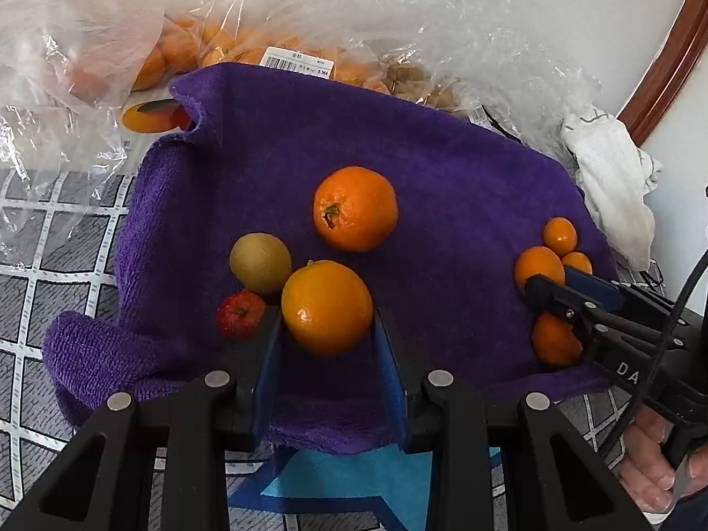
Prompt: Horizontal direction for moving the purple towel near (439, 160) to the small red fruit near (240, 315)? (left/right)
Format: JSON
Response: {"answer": "left"}

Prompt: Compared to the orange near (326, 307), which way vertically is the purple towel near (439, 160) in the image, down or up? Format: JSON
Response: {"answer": "up"}

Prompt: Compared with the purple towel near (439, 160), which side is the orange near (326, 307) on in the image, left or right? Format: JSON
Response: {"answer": "left"}

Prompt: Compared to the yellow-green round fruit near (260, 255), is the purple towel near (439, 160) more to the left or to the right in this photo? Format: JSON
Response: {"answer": "right"}

